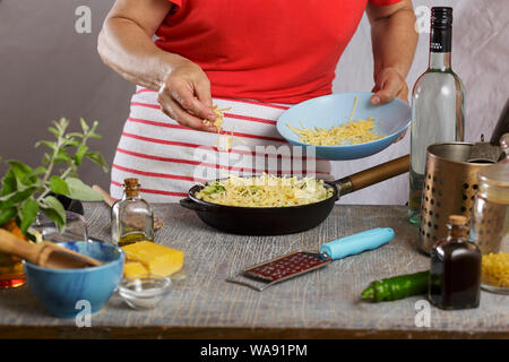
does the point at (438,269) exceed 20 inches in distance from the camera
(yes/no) Yes.
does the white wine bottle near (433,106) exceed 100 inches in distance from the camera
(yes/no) No.
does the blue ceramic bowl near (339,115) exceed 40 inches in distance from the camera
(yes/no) Yes.
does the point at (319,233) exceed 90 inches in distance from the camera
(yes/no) No.
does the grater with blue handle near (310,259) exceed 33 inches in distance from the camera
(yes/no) Yes.
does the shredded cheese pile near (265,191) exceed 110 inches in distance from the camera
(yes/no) No.
